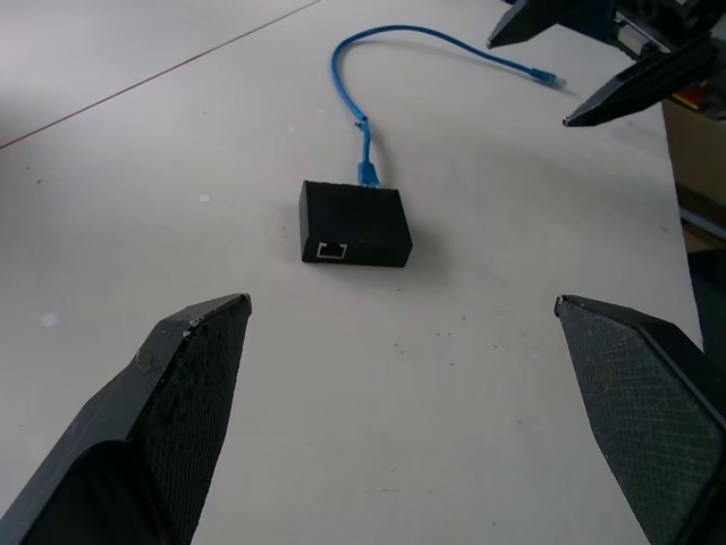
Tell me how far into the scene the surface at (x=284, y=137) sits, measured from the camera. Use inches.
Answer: 12.1 inches.
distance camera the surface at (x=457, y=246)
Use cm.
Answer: 27.0 centimetres.
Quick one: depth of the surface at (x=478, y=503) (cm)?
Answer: 17.5 centimetres.
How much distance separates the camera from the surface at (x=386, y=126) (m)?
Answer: 0.344 metres.
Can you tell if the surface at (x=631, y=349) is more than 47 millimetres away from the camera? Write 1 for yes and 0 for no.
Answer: 1
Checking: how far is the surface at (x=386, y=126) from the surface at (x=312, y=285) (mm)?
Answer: 174 millimetres.
